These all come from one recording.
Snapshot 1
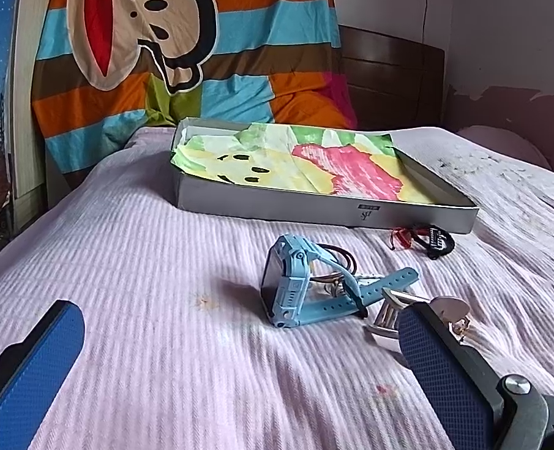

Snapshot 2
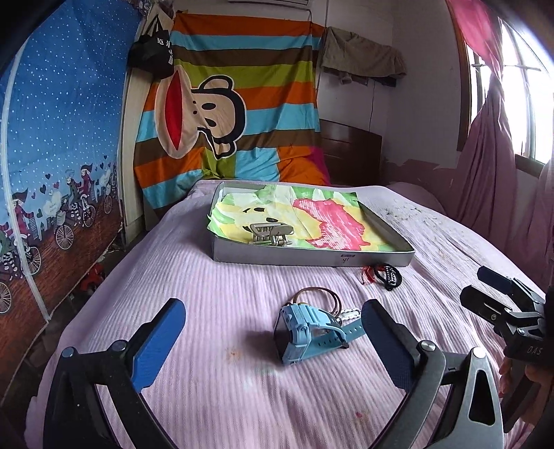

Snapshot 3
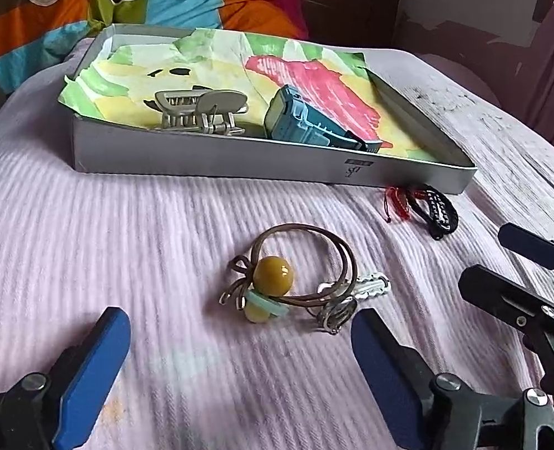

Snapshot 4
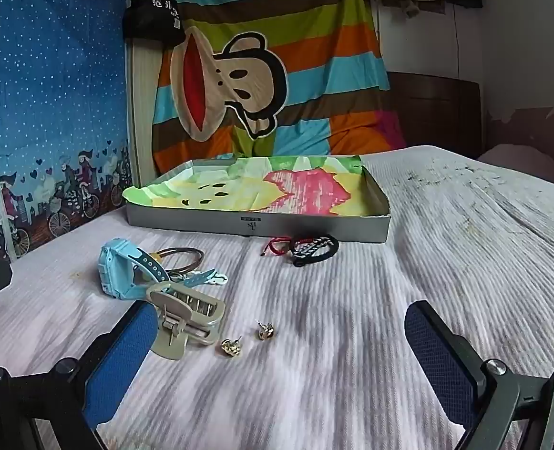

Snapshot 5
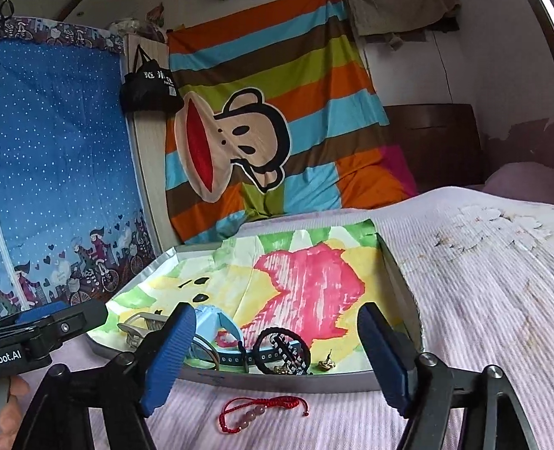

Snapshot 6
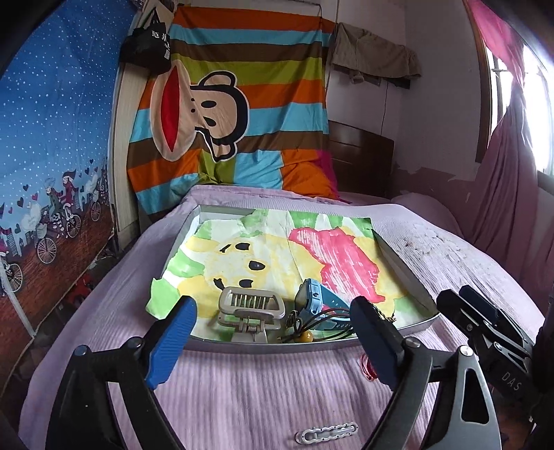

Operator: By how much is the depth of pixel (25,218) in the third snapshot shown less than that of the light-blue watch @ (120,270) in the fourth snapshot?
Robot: 11.9 cm.
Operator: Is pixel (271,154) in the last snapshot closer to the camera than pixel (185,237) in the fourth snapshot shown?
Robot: No.
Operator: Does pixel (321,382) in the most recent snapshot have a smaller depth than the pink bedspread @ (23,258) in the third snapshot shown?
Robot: No.
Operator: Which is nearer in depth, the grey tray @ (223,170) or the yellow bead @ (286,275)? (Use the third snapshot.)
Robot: The yellow bead.
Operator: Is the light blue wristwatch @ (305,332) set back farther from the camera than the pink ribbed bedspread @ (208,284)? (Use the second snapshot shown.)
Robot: No.
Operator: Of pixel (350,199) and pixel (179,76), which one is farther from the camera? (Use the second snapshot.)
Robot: Pixel (179,76).
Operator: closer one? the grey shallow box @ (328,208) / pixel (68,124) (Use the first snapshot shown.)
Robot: The grey shallow box @ (328,208).
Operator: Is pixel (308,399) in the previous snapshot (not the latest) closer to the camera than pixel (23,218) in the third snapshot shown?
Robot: No.
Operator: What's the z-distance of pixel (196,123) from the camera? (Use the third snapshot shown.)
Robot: 19.7 cm.
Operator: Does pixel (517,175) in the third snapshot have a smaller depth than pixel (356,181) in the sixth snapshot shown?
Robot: Yes.
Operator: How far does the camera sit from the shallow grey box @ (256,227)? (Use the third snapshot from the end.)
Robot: 34.0 cm.
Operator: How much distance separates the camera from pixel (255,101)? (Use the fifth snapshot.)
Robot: 145.4 cm.
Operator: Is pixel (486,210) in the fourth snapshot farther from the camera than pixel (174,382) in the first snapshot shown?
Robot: Yes.
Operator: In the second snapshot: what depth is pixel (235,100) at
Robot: 128.4 cm.
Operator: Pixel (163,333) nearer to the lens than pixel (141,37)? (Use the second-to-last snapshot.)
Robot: Yes.
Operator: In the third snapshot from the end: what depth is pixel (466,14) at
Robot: 122.5 cm.
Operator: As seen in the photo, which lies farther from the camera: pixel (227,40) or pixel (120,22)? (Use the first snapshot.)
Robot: Pixel (227,40).
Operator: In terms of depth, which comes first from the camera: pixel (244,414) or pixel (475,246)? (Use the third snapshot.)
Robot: Pixel (244,414).
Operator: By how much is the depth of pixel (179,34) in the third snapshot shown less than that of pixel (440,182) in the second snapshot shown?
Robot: 68.5 cm.
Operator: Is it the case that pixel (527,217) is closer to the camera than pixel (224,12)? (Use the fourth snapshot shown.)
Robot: Yes.
